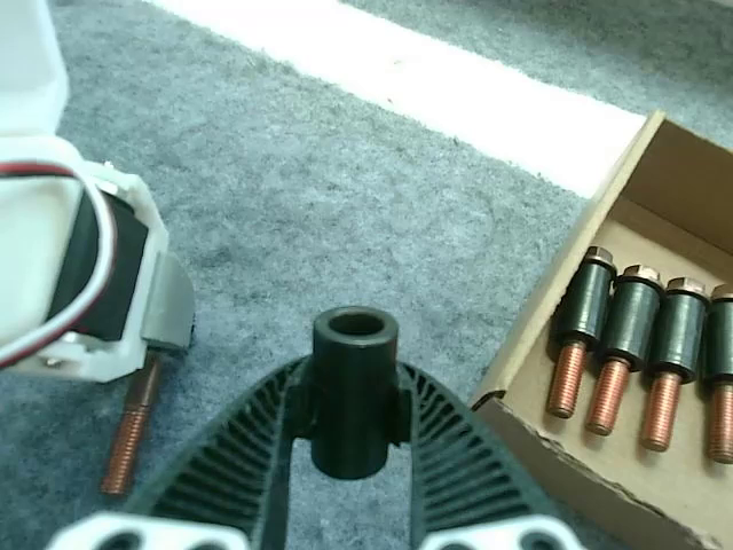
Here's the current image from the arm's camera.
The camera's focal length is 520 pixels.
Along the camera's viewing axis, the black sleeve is four inches out.
